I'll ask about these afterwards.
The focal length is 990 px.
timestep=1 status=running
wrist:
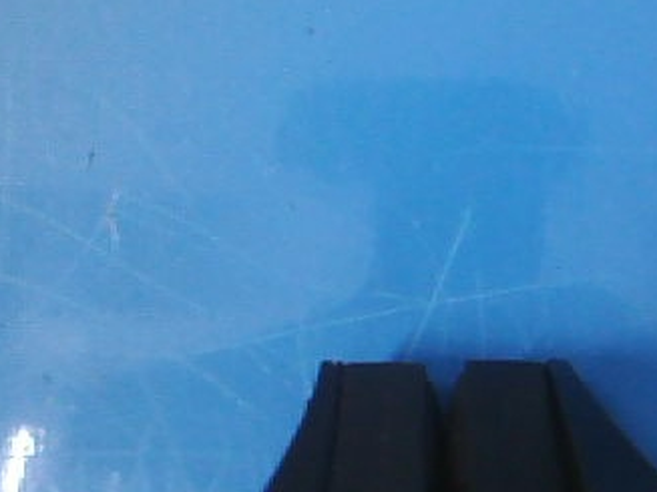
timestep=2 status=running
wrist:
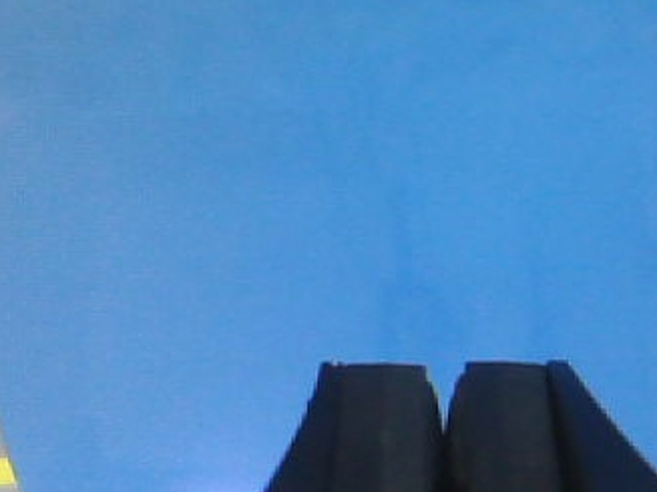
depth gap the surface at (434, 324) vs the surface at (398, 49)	69mm
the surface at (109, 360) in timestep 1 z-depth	128mm
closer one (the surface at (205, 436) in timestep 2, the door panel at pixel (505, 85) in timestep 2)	the door panel at pixel (505, 85) in timestep 2
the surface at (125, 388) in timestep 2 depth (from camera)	490mm
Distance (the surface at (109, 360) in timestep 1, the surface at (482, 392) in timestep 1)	50mm
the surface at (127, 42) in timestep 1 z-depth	129mm
